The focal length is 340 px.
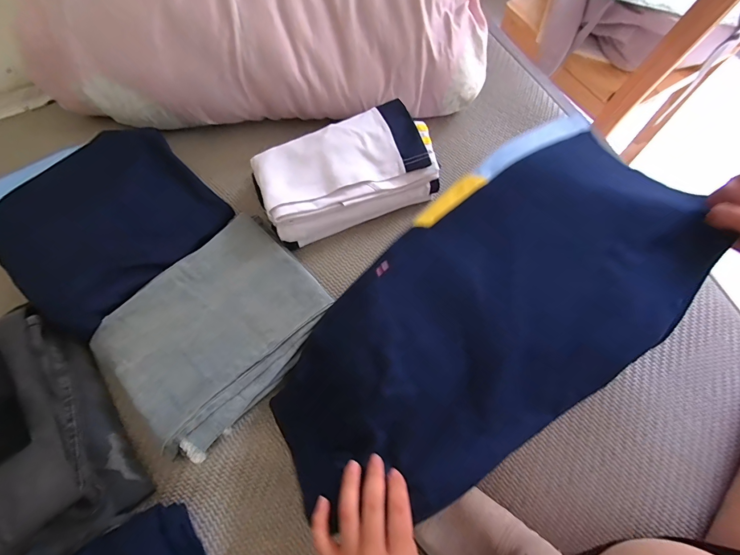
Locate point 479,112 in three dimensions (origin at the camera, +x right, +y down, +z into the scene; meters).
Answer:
(0.202, -0.304, 0.630)

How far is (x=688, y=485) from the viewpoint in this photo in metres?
0.406

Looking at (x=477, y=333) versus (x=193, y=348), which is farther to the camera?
(x=193, y=348)

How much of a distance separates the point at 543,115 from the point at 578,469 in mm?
577

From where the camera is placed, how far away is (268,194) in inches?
18.02

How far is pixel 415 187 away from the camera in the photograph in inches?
20.04

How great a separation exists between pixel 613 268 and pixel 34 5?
84.1 centimetres

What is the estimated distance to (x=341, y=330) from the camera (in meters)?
0.400

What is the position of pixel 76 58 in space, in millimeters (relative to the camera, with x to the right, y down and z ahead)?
(-424, -317, 504)

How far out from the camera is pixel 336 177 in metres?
0.473

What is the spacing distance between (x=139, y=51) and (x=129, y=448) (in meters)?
0.529

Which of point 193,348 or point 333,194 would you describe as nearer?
point 193,348

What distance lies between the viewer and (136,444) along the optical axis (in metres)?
0.419

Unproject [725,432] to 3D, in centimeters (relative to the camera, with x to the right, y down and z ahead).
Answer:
(44.8, 19.6, 42.3)

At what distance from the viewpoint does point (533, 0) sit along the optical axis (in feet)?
2.868

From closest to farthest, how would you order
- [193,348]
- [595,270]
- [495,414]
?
[495,414] < [595,270] < [193,348]

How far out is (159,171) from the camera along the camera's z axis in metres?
0.493

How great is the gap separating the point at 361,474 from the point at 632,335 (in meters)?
0.302

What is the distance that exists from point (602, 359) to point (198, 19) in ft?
2.167

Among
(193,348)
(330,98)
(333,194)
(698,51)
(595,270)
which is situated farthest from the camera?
(698,51)

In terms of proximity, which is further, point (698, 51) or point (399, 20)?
point (698, 51)

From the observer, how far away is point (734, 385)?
441 millimetres

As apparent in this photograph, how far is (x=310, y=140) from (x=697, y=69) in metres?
0.893
